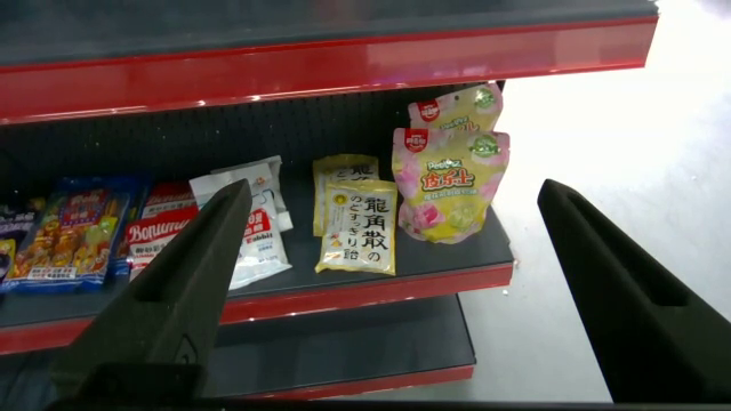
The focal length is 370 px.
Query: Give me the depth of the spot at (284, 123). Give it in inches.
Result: Approximately 28.2 inches.
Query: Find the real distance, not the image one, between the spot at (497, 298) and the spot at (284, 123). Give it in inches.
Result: Just about 32.5 inches.
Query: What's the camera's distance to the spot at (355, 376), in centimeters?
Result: It's 91.0 centimeters away.
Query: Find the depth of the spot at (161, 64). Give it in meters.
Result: Somewhere near 0.274 meters.
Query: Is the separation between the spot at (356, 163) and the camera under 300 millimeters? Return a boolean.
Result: False
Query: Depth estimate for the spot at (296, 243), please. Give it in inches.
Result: I'd say 26.1 inches.
